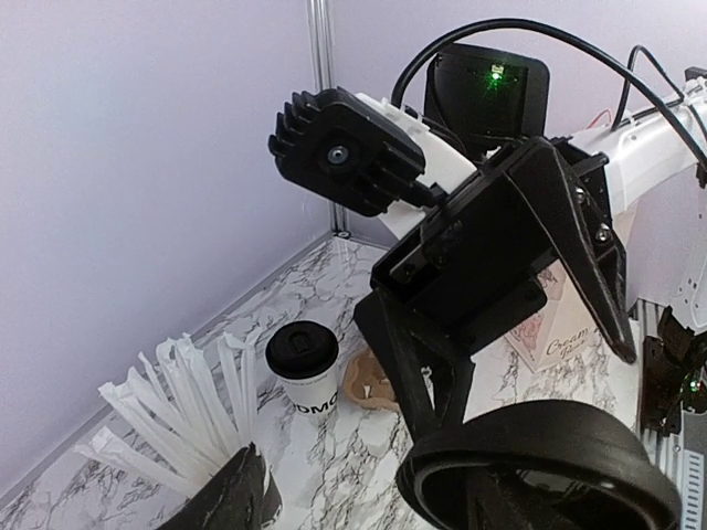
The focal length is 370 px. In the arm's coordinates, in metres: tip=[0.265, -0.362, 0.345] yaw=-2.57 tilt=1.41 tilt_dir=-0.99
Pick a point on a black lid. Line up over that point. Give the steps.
Black lid: pixel (303, 348)
Going straight down, the gripper lands: below the picture
Offset right in the picture ≈ -0.084 m
Offset up in the picture ≈ 0.262 m
Picture right, in the arm's axes = (cos(yaw), sin(yaw)) = (cos(-2.57), sin(-2.57)) = (-0.841, -0.541)
Picture up, in the arm's axes = (-sin(yaw), cos(yaw)) = (0.541, -0.841)
Move = offset right × picture right + offset up × picture up = -0.084 × (-0.841, -0.541) + 0.262 × (0.541, -0.841) = (0.212, -0.175) m
Goal = tip + move = (0.265, -0.362) + (0.212, -0.175) = (0.477, -0.537) m
Distance to move = √(0.212² + (-0.175)²) = 0.275 m
Lined up before the move (within 0.02 m)? 0.275 ≥ 0.02, so no
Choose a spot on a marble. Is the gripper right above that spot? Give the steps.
Marble: pixel (335, 463)
Going straight down, the gripper lands: below the picture
Offset right in the picture ≈ -0.055 m
Offset up in the picture ≈ 0.172 m
Picture right, in the arm's axes = (cos(yaw), sin(yaw)) = (cos(-2.57), sin(-2.57)) = (-0.841, -0.541)
Picture up, in the arm's axes = (-sin(yaw), cos(yaw)) = (0.541, -0.841)
Move = offset right × picture right + offset up × picture up = -0.055 × (-0.841, -0.541) + 0.172 × (0.541, -0.841) = (0.139, -0.115) m
Goal = tip + move = (0.265, -0.362) + (0.139, -0.115) = (0.404, -0.477) m
Distance to move = √(0.139² + (-0.115)²) = 0.180 m
Lined up (within 0.02 m)? 0.180 ≥ 0.02, so no
